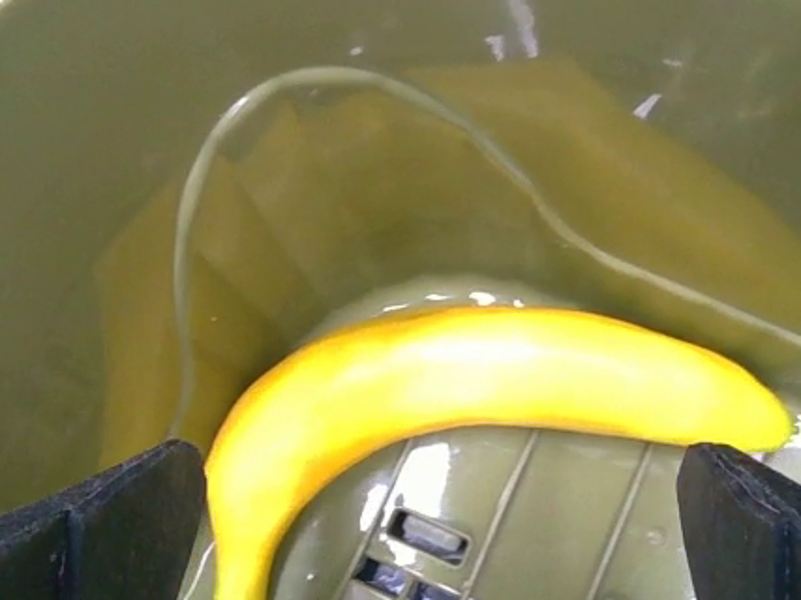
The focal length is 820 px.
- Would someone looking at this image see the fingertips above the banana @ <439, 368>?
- No.
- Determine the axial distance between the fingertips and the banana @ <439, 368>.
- ~46 millimetres.
